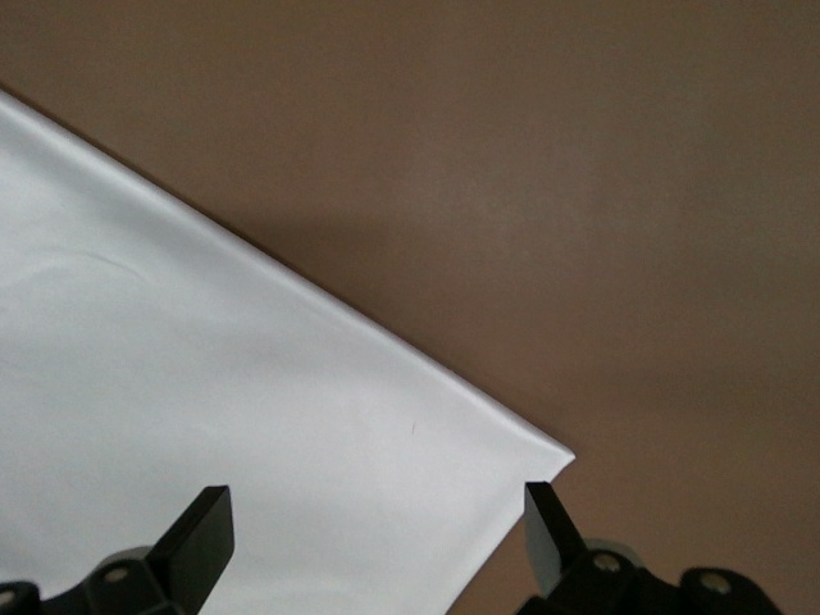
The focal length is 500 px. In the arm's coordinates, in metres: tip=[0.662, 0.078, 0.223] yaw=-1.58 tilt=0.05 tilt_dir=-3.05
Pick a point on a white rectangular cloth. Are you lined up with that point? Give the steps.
White rectangular cloth: at (174, 364)
Going straight down, the gripper lands at: (394, 340)
Error right in the image ~ -0.170 m
Error up in the image ~ -0.017 m
Image right, in the arm's axes = (cos(yaw), sin(yaw)) = (cos(-1.58), sin(-1.58)) = (-0.009, -1.000)
Image up, in the arm's axes = (-sin(yaw), cos(yaw)) = (1.000, -0.009)
Move = error right * image right + error up * image up = -0.170 * (-0.009, -1.000) + (-0.017) * (1.000, -0.009) = (-0.015, 0.170) m
New position = tip + move = (0.662, 0.078) + (-0.015, 0.170) = (0.647, 0.248) m
Length of the move = sqrt((-0.015)**2 + 0.170**2) = 0.171 m
Lined up (within 0.02 m)? 0.171 >= 0.02, so no
